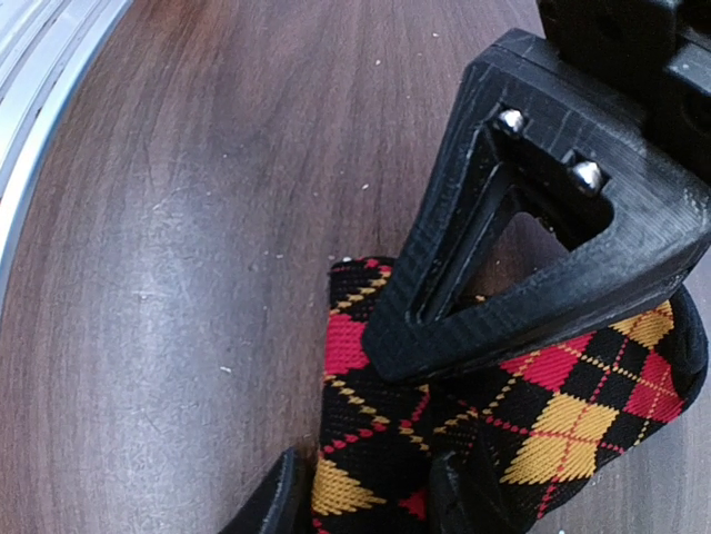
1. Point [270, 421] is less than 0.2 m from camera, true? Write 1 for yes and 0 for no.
1
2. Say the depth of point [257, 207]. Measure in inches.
Approx. 4.7 in
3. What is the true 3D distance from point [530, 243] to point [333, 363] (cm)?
Approx. 9.1 cm
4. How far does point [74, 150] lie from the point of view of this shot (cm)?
Approx. 11.0 cm
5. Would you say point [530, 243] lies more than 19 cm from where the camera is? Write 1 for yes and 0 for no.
0
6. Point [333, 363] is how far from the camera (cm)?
Approx. 10.1 cm
